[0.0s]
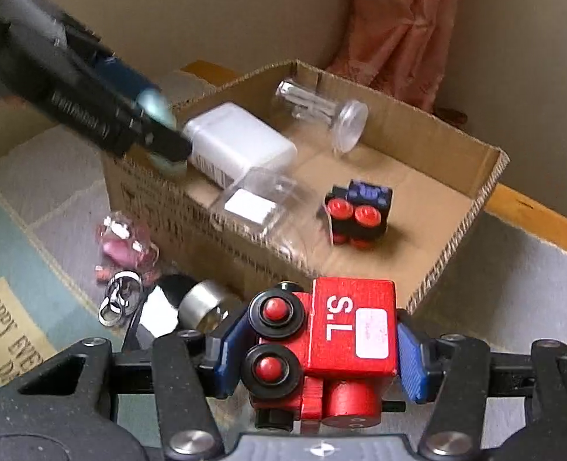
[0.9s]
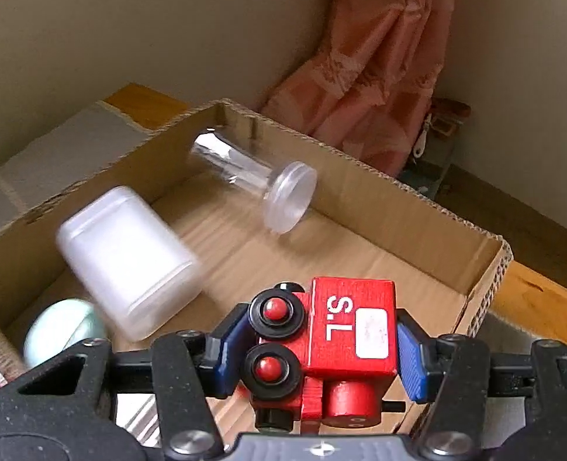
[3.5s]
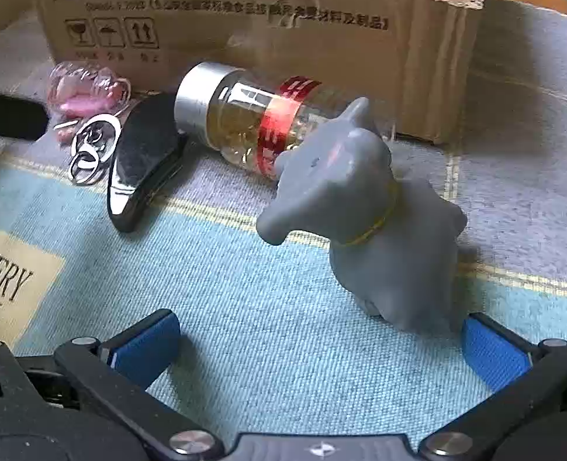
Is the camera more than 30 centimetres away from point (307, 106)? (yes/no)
No.
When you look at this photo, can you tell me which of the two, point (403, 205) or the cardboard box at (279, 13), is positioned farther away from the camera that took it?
The cardboard box at (279, 13).
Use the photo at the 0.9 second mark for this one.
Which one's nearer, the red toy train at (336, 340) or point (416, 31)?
The red toy train at (336, 340).
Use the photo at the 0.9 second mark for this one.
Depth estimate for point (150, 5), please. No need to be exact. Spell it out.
Fifty-one centimetres.
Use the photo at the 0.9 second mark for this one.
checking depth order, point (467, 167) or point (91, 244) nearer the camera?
Point (91, 244).
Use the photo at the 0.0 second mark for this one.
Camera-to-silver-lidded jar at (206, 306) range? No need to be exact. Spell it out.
Twenty-six centimetres.
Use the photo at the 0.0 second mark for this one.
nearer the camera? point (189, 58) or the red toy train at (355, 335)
The red toy train at (355, 335).
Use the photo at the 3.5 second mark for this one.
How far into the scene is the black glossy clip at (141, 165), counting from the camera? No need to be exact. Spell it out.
Nineteen centimetres.
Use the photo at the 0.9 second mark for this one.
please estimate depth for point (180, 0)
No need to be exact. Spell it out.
Fifty-five centimetres.
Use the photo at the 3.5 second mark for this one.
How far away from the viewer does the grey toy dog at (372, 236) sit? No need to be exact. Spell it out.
Thirteen centimetres.
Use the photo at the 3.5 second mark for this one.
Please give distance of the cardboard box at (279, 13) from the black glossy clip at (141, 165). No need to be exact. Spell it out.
Nine centimetres.
